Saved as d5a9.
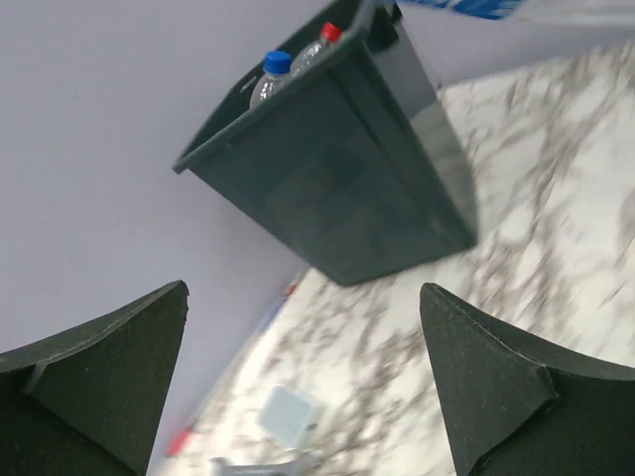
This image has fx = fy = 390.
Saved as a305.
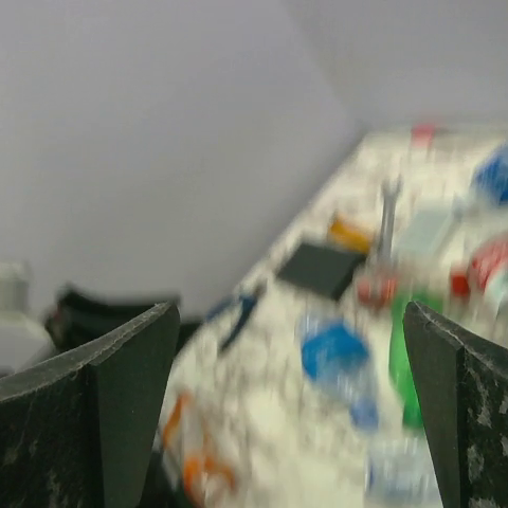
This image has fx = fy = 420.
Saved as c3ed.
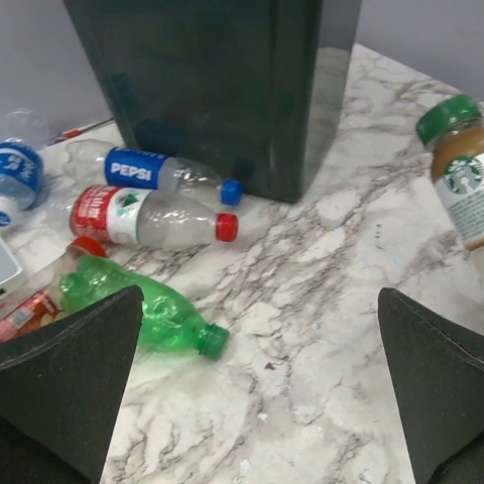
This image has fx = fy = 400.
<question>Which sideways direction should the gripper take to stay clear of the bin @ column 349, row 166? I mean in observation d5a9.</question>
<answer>Left.</answer>
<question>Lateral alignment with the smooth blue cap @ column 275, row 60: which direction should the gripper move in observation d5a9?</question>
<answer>Left.</answer>
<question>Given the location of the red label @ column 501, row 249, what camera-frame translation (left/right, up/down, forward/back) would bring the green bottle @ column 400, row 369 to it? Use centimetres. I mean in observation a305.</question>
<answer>Right 13.6 cm, up 13.7 cm, forward 4.5 cm.</answer>
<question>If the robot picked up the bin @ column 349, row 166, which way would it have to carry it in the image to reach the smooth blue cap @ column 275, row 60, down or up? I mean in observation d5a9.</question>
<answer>Up.</answer>
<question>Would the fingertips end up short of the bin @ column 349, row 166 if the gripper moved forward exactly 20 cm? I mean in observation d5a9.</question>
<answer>Yes.</answer>
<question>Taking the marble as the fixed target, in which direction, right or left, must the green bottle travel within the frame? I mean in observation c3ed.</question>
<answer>Right.</answer>
